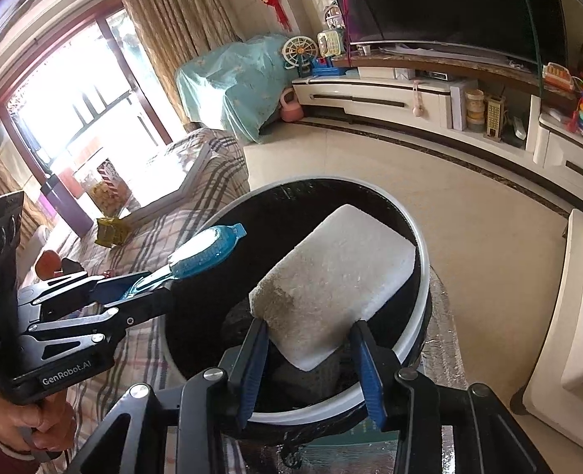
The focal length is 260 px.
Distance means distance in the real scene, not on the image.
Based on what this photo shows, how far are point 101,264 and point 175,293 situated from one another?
0.262 meters

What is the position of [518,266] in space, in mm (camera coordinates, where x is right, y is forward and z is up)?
(681, 539, -71)

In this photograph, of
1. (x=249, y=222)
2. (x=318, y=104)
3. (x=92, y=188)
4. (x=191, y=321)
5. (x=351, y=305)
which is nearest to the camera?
(x=351, y=305)

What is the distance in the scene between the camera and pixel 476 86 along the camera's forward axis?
789 mm

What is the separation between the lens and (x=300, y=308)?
0.366ft

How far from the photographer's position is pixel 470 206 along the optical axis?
0.759m

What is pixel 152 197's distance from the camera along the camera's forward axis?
0.366 metres

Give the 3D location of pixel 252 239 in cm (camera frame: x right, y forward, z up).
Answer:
(-3.9, 25.3, -0.2)

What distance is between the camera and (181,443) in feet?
0.142

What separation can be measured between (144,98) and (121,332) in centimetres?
275.8

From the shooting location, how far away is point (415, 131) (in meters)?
1.118

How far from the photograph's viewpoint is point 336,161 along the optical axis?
1242mm

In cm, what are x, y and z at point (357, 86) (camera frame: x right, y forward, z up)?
(34.7, 120.2, 84.0)

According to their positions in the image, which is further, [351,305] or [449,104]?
[449,104]

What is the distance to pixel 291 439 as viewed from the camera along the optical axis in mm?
113

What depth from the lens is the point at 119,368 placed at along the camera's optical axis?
187 mm

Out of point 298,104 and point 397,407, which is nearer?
point 397,407

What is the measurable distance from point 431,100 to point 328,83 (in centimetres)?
68.0

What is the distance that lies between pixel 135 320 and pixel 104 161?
0.503 meters

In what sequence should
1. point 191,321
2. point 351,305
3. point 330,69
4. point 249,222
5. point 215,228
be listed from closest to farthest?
point 351,305, point 215,228, point 191,321, point 249,222, point 330,69

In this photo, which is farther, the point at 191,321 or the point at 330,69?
the point at 330,69

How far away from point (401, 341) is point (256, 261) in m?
0.177

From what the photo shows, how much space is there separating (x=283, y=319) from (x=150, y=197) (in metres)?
0.360
